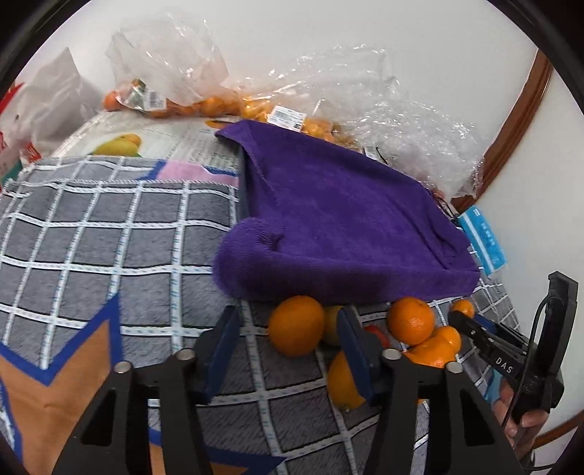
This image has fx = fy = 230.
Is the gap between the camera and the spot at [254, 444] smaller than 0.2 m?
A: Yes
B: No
A: Yes
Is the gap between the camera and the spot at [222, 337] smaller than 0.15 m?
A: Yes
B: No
A: Yes
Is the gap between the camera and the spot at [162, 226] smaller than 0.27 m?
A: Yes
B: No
A: Yes
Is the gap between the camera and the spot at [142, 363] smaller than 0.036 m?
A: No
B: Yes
A: No
